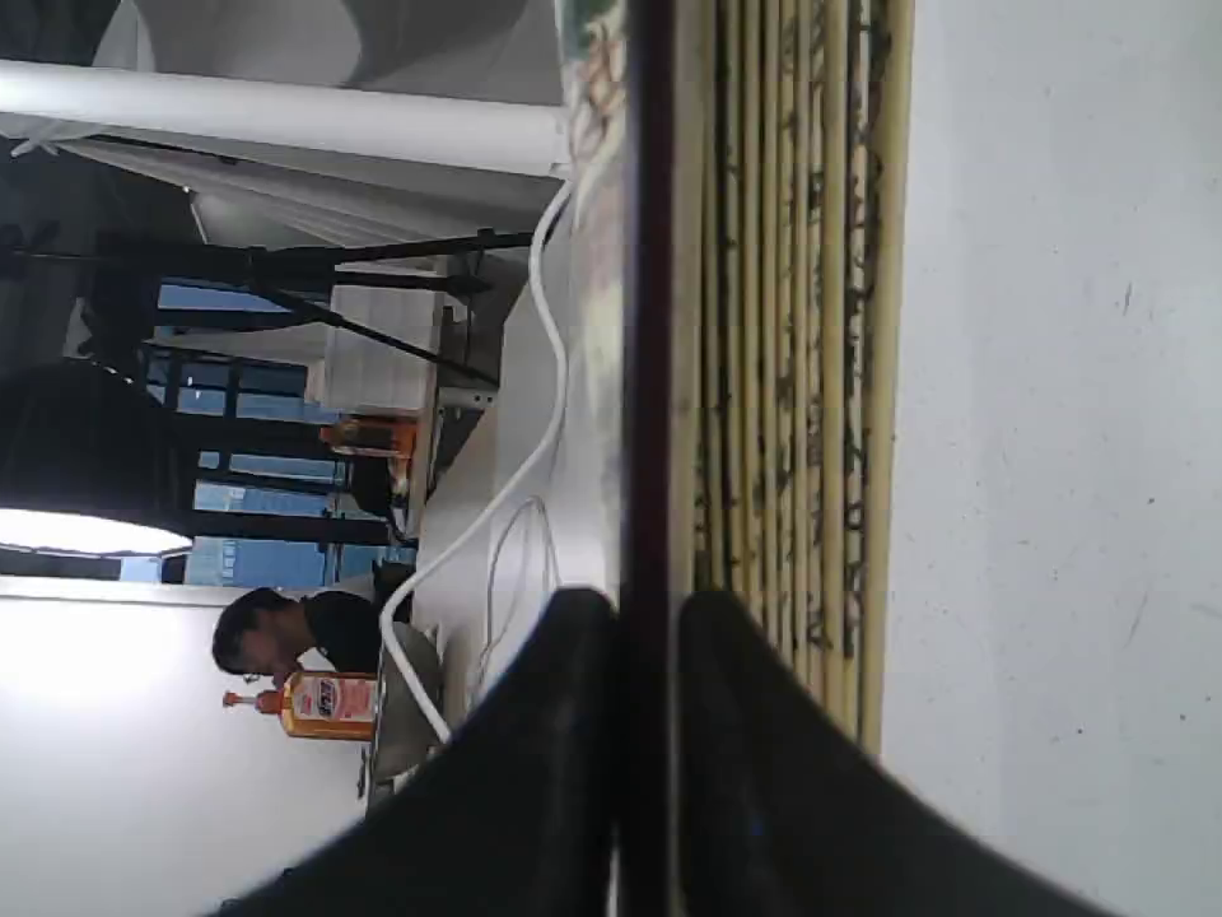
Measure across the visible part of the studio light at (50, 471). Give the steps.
Real span: about 58.9 cm
Opposite edges: (45, 553), (59, 361)
Span in the image = sqrt((59 - 45)^2 + (553 - 361)^2) = 193 px
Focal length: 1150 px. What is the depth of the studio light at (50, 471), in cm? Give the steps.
Distance from the camera = focal length * real span / span in the image = 1150 * 58.9 / 193 = 351.0 cm
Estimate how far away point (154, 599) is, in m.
3.60
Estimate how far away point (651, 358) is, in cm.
10.6
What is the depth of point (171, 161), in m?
2.72
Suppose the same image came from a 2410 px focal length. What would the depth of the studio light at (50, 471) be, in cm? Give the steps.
Distance from the camera = focal length * real span / span in the image = 2410 * 58.9 / 193 = 735.5 cm
